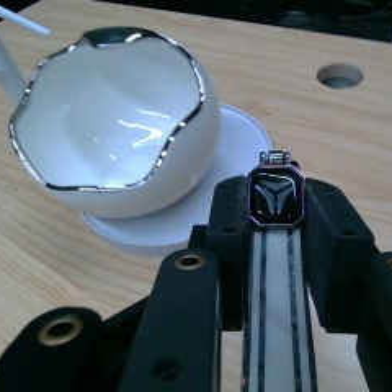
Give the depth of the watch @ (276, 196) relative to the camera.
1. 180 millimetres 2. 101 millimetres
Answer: 2
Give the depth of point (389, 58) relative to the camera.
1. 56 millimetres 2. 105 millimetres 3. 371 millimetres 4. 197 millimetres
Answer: 3
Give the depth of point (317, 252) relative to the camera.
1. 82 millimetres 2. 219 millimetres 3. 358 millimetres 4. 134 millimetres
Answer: 1
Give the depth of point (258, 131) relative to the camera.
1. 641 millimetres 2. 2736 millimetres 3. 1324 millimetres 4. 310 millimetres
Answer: 4
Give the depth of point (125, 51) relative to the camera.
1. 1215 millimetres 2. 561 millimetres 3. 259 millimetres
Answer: 3
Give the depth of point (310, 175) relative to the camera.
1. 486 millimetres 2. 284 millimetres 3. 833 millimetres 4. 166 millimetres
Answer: 2
